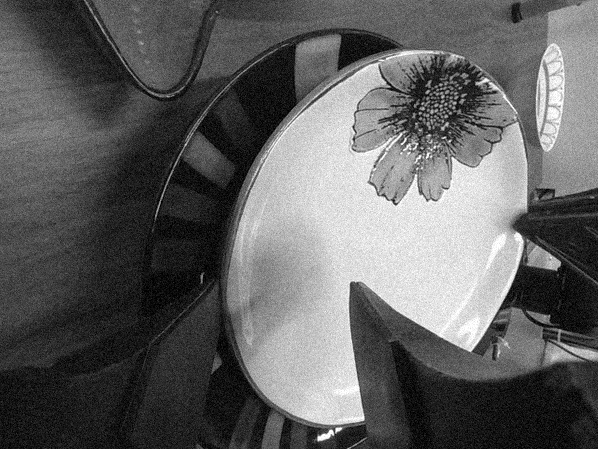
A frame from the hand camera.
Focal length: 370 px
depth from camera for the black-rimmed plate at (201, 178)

0.132 metres

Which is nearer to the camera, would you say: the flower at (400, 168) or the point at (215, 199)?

the point at (215, 199)

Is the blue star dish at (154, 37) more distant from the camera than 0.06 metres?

yep

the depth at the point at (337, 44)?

0.158 metres

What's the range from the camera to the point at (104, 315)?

0.158 metres

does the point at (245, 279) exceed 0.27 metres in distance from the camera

nope

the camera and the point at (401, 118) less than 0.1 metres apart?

nope

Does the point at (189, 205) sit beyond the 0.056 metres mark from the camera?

yep

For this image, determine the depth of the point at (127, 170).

0.158 metres

